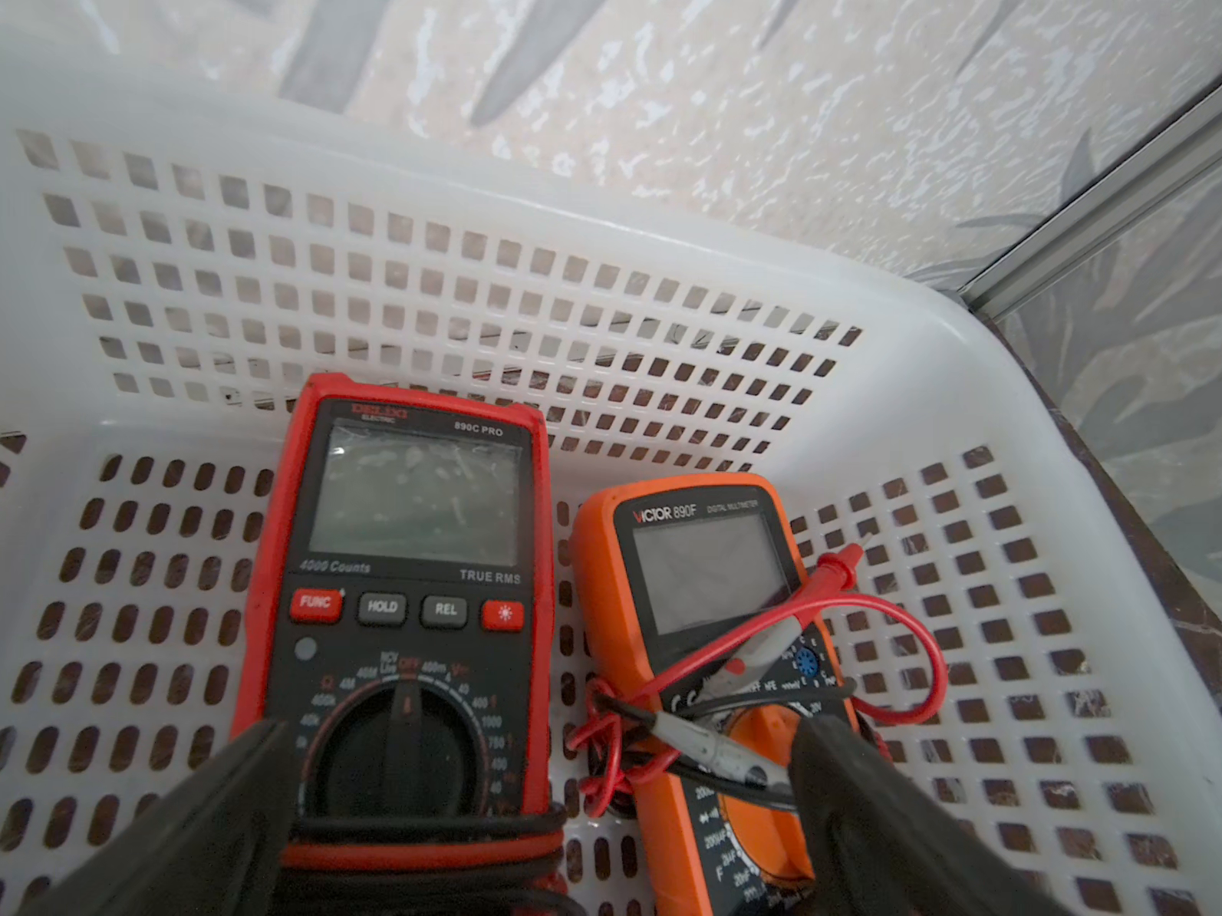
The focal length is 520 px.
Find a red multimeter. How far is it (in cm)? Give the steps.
Position in the image: (400, 617)
Opposite edges: (249, 594), (553, 603)
Size in pixels = √((553 - 249)² + (603 - 594)²) = 304 px
Physical size ≈ 7.7 cm
Distance from the camera = focal length · physical size / size in pixels = 520 · 7.7 / 304 = 13.2 cm
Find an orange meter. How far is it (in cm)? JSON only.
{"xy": [686, 559], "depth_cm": 17.2}
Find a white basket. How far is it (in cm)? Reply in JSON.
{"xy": [32, 189], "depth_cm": 12.9}
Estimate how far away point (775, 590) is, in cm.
17.8
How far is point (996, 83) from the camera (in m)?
0.264
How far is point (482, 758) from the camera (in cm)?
12.1
